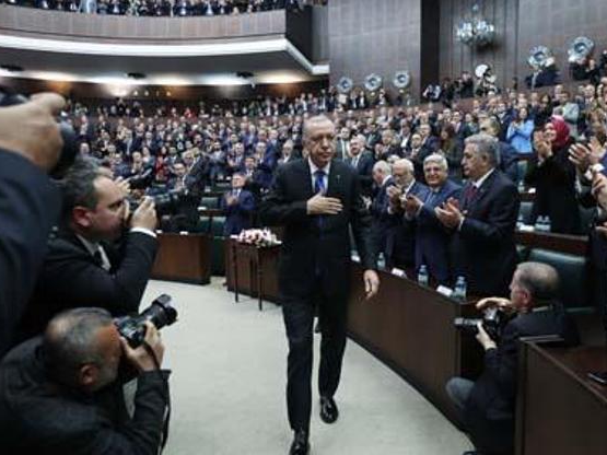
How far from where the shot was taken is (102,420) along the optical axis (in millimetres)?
1359

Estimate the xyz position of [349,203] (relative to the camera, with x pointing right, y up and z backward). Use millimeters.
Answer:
(242, 124, -2894)

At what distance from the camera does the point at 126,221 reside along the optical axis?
1.78m

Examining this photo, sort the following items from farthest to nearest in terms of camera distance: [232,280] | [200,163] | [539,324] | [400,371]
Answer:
1. [200,163]
2. [232,280]
3. [400,371]
4. [539,324]

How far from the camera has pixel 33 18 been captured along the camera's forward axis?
1528 cm

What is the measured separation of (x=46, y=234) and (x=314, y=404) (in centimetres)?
287

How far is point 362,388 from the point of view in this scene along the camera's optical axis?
3.51 meters

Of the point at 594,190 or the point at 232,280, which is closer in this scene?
the point at 594,190

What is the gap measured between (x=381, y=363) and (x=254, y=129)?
10979 millimetres

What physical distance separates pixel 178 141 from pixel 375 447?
12.2m

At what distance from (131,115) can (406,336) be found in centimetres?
1616

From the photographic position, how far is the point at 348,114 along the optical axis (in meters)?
13.7

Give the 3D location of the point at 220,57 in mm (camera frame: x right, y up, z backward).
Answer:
(-2514, 5159, -16827)

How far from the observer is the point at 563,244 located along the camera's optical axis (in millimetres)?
3305

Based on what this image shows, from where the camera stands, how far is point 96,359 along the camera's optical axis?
130 centimetres

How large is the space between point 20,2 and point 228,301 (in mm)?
13326

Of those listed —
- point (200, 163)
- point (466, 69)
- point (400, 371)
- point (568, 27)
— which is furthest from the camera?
point (466, 69)

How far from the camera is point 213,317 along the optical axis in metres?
5.44

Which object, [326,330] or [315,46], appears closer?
[326,330]

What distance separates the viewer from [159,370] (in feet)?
4.78

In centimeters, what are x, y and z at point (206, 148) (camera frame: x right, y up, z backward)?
(-239, 195, -1368)

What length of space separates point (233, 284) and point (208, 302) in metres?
0.53
